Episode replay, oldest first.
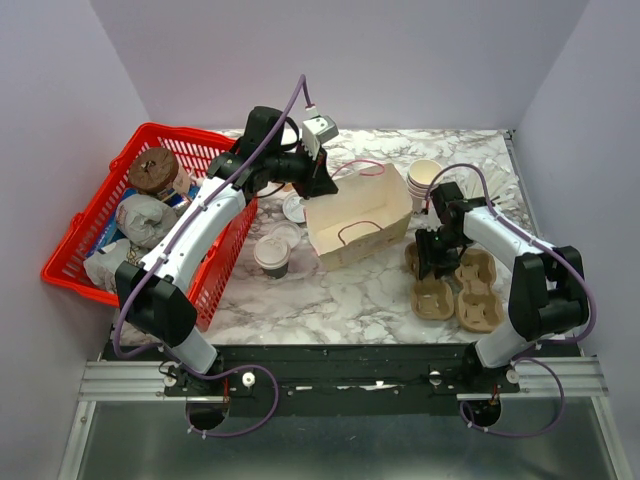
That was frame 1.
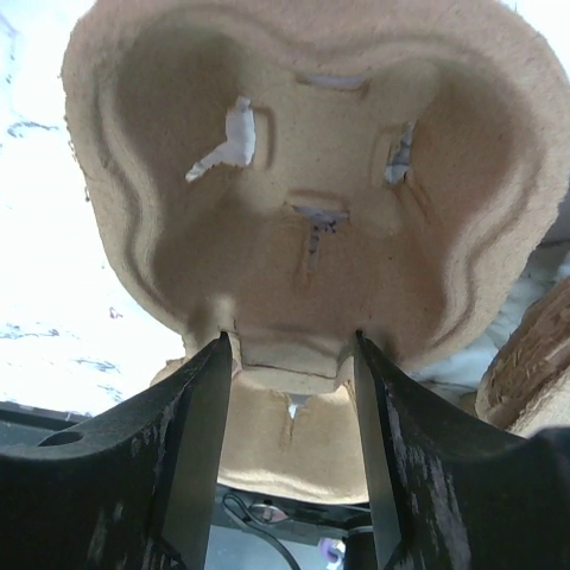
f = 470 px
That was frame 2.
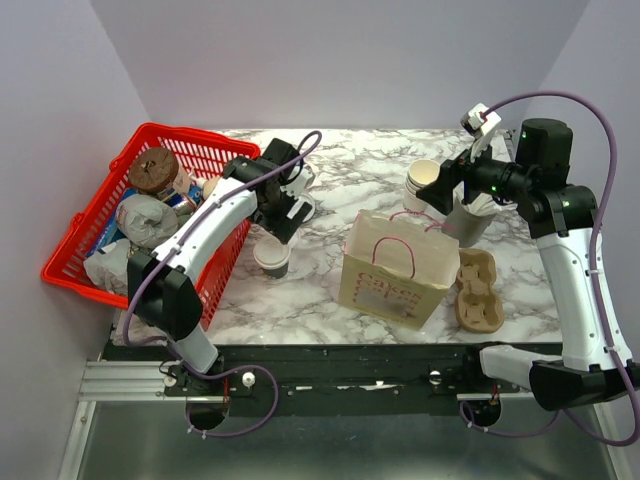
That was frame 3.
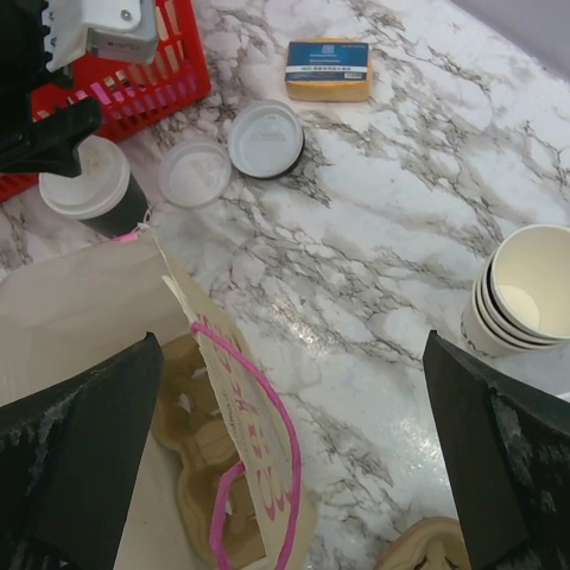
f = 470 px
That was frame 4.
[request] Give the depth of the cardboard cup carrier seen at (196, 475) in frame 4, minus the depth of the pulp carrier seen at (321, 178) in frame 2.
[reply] 291 mm
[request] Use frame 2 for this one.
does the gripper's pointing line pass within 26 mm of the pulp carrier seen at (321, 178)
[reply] no
